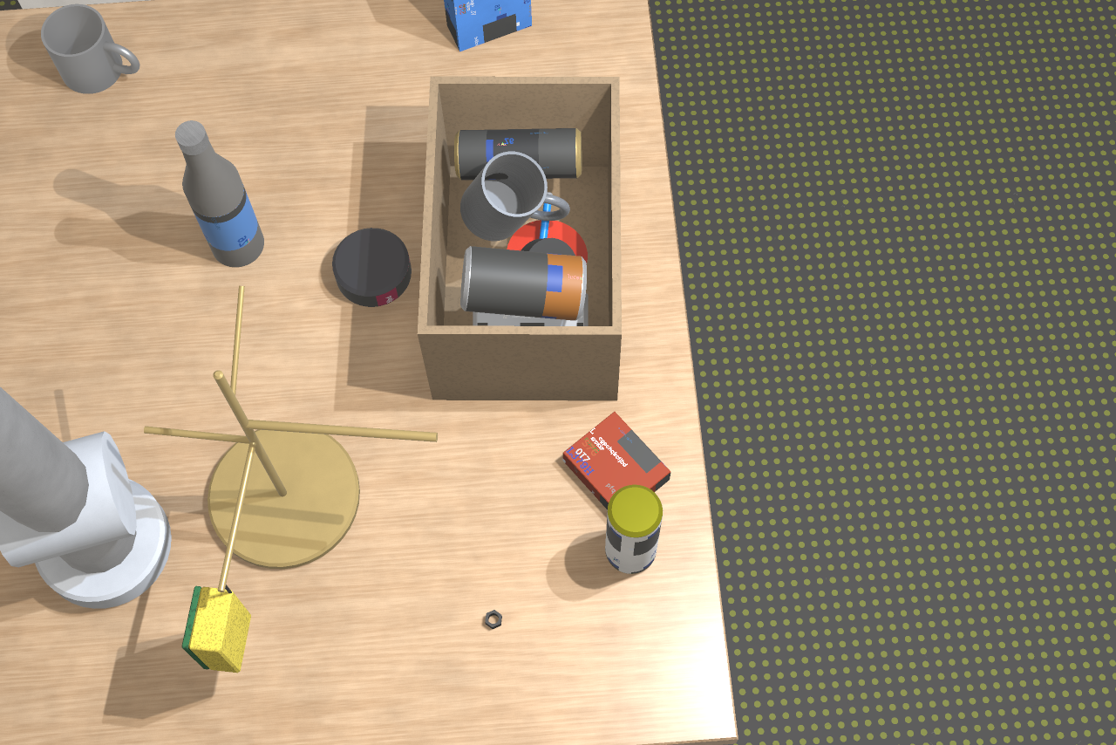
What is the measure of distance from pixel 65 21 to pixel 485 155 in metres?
0.562

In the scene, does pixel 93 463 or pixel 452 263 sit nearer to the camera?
pixel 93 463

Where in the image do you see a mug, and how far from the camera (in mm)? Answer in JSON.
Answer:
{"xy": [78, 38], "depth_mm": 1809}

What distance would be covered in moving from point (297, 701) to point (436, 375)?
14.07 inches

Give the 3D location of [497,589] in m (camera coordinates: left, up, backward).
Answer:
(0.062, -0.222, -1.552)

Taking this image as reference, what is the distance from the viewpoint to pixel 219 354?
166.1 centimetres

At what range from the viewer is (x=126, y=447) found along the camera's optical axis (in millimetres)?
1619

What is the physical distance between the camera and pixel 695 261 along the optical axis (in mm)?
2475

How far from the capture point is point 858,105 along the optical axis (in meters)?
2.590

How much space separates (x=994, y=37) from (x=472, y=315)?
4.576 ft

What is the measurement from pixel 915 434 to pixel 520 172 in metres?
1.013

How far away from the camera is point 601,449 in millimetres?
1583

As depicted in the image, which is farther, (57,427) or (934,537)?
(934,537)

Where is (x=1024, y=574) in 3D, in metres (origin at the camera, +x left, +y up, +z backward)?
(-0.698, -0.302, -2.259)

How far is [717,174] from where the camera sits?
2540 millimetres

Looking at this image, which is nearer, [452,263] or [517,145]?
[517,145]

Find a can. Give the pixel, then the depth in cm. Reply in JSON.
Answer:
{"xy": [523, 283], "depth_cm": 150.5}

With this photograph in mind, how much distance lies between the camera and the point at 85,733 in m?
1.499

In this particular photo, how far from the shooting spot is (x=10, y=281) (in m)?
1.700
